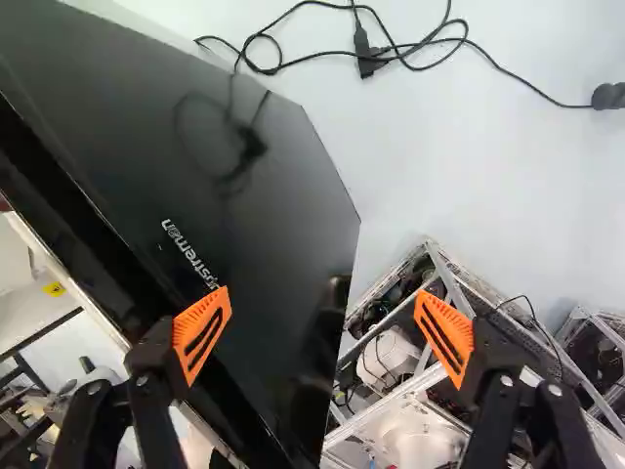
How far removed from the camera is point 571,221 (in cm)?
77.2

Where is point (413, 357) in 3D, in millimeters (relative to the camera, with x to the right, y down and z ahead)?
(226, 280, 581)

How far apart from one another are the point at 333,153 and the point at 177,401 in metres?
0.84

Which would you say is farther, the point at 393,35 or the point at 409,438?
the point at 393,35

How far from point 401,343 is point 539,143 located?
0.75 metres

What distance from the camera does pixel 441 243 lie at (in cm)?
87.5

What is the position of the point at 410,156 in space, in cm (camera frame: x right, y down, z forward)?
(29.8, -29.9, 79.3)

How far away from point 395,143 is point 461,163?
0.753 feet

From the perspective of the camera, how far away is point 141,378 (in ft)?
0.33

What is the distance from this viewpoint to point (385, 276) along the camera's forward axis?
93.6 cm

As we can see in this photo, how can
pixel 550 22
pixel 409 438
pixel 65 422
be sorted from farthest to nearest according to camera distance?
1. pixel 550 22
2. pixel 409 438
3. pixel 65 422

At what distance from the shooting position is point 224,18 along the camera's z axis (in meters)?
0.74

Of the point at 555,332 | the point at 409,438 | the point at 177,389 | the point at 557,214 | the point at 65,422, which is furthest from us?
the point at 555,332

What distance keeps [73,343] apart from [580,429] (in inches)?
105.34

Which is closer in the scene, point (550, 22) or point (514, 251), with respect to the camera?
point (550, 22)

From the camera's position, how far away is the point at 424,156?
2.576 ft

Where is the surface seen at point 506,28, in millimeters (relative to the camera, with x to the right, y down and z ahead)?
(509, -601, 620)

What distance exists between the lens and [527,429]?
0.10m

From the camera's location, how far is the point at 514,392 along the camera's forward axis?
10.0cm

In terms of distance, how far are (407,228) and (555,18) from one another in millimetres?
702

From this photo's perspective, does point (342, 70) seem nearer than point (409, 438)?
No

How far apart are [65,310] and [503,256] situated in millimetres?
1205

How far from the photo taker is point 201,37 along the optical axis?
0.78 m
